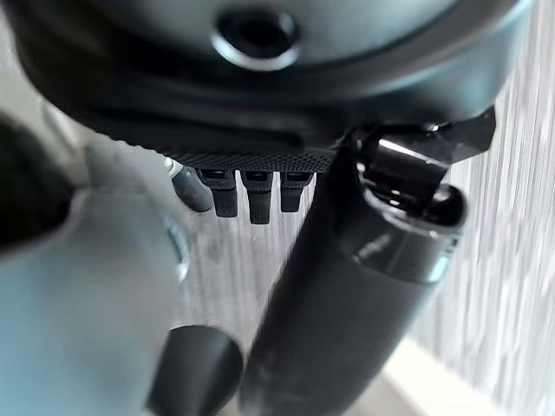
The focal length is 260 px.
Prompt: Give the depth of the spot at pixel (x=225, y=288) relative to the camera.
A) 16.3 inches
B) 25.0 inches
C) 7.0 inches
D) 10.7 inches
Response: B

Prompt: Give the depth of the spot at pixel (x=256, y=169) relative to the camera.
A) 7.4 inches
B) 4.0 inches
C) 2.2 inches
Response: B

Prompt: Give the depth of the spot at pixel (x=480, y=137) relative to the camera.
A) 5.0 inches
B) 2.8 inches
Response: B

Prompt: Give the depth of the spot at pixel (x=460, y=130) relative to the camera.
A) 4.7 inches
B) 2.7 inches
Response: B

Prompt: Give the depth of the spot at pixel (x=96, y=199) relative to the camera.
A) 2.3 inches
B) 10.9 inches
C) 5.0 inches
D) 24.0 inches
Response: C

